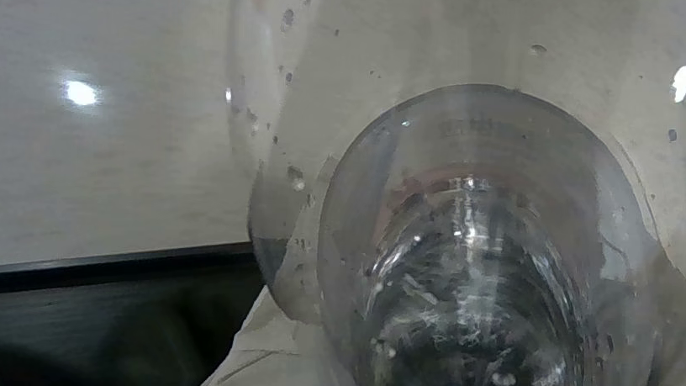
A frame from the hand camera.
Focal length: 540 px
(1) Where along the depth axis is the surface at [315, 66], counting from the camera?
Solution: roughly 25.5 centimeters
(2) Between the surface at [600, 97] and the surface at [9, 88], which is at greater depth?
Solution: the surface at [9, 88]
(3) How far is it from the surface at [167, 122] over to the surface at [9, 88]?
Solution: roughly 7.8 centimeters
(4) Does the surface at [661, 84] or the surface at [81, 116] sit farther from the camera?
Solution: the surface at [81, 116]
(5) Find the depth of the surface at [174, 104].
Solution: roughly 25.9 centimeters
